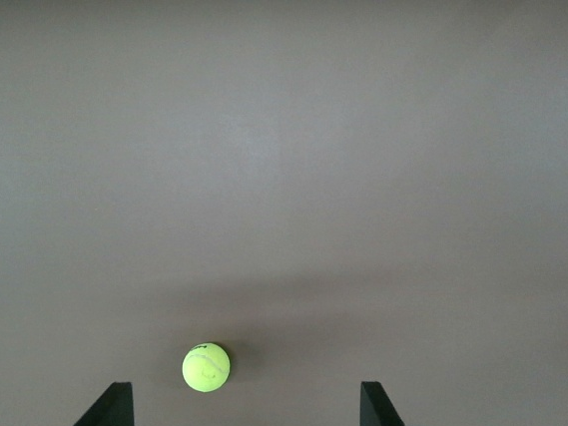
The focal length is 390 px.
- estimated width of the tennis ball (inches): 2.5
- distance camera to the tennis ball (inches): 21.0
